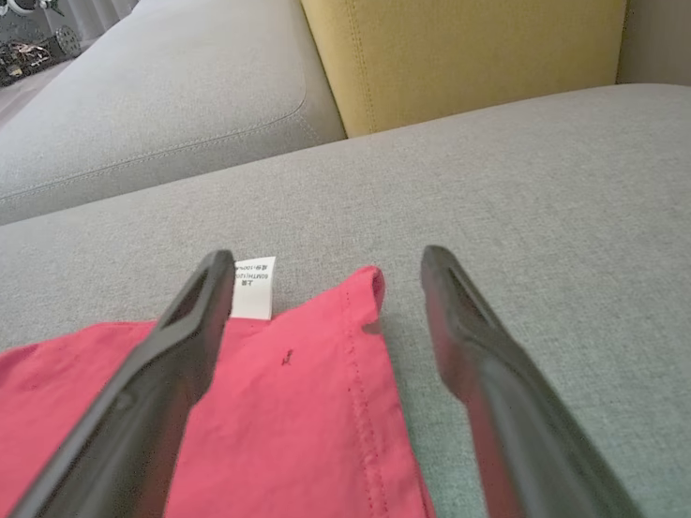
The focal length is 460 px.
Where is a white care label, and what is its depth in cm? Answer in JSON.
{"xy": [252, 270], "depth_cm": 22.6}
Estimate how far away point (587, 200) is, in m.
0.252
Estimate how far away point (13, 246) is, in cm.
36.6
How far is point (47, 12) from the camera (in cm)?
290.0
